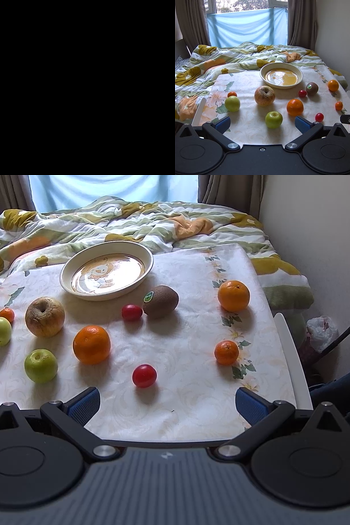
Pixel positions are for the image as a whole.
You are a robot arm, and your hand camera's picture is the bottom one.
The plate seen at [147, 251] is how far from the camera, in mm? Approximately 410 mm
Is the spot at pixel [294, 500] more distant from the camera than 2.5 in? No
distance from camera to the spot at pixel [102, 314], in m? Approximately 0.353 m
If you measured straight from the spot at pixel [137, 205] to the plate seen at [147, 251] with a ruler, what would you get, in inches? Approximately 36.3 in
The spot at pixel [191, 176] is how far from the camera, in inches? Approximately 45.7 in
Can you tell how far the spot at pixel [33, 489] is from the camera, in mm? Approximately 35 mm
